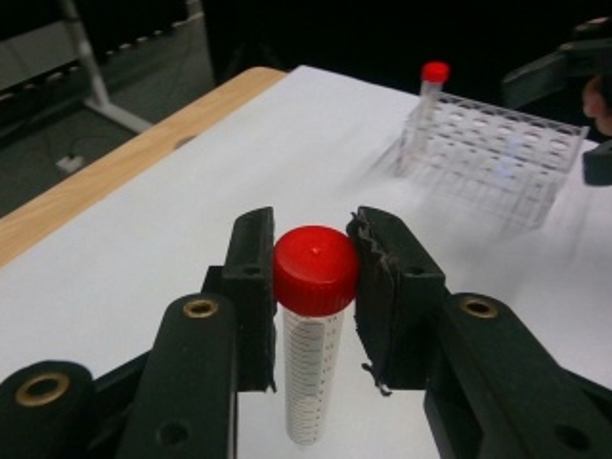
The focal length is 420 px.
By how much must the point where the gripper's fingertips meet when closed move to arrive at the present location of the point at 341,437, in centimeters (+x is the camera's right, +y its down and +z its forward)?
(2.2, 13.3, 16.8)

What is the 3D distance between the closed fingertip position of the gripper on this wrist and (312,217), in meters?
0.32

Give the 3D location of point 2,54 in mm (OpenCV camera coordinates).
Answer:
(-1092, -632, 1409)

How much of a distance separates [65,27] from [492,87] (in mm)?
1529

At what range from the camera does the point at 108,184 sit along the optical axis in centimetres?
49.8

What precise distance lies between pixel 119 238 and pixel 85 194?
123mm

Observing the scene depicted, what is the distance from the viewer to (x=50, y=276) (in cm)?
37.3

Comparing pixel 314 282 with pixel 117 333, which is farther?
pixel 117 333

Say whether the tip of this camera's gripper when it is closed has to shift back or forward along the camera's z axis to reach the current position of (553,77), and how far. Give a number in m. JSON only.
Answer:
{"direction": "forward", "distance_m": 0.187}

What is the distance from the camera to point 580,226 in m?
0.43

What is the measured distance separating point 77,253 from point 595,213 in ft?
1.71

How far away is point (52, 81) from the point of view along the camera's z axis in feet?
6.40

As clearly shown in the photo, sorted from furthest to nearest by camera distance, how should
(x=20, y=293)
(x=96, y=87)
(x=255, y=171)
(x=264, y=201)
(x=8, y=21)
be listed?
1. (x=96, y=87)
2. (x=8, y=21)
3. (x=255, y=171)
4. (x=264, y=201)
5. (x=20, y=293)

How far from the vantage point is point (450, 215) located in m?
0.44

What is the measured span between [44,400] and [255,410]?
0.867ft

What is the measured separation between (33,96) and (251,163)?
6.332 feet

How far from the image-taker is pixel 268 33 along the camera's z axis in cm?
151.2

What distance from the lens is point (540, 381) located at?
0.06m

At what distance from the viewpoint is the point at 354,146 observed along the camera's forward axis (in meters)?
0.52

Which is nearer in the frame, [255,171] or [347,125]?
[255,171]

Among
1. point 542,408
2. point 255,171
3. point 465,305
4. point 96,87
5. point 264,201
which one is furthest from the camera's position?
point 96,87

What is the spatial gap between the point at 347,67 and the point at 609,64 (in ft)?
3.68

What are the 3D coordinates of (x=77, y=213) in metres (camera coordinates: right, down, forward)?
(-0.264, -0.019, 0.460)

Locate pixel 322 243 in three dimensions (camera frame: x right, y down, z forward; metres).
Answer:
(0.003, 0.003, 0.093)

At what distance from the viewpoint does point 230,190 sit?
463mm

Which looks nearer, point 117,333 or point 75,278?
point 117,333

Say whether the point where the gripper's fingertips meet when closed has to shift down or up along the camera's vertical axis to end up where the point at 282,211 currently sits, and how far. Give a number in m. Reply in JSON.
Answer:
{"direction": "up", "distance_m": 0.027}
